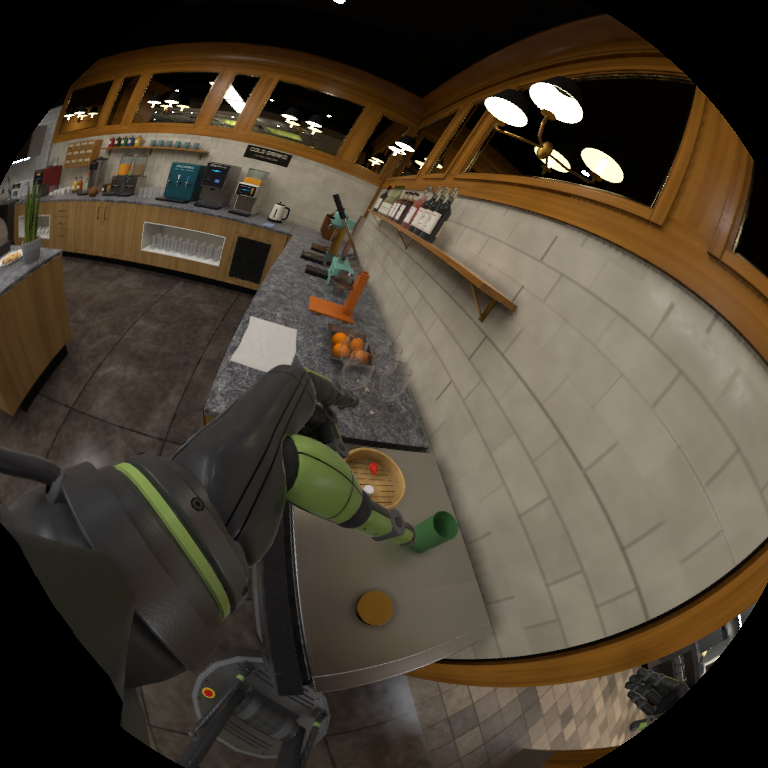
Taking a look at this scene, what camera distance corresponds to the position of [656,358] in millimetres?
309

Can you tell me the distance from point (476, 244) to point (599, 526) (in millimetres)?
1010

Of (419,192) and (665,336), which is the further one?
(419,192)

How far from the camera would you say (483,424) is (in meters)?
0.71

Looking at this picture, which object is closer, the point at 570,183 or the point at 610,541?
the point at 610,541

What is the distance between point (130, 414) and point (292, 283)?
1319mm

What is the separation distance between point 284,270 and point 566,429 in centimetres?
160.2

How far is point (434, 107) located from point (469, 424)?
3.23m

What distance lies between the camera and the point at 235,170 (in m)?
1.83

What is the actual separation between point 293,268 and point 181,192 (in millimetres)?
2227

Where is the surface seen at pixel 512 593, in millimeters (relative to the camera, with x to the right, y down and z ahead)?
(322, 524, 447)

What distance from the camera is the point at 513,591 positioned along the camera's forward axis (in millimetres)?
447

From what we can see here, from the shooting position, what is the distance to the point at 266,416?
0.297 feet

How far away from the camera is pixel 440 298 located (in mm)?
1050

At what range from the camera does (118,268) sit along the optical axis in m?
1.74

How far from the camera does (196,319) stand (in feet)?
6.33

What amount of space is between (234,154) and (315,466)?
3.70 meters

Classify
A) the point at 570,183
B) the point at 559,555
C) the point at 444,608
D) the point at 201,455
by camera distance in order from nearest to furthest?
the point at 201,455 < the point at 559,555 < the point at 444,608 < the point at 570,183

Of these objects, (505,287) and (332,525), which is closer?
(332,525)

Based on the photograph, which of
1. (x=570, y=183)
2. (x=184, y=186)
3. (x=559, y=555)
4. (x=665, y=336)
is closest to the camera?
(x=665, y=336)

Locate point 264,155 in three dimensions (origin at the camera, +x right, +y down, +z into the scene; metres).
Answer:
(-1.398, -2.673, 1.983)

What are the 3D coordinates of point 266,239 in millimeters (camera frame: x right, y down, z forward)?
(-1190, -1464, 2175)

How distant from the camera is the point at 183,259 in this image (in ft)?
6.61
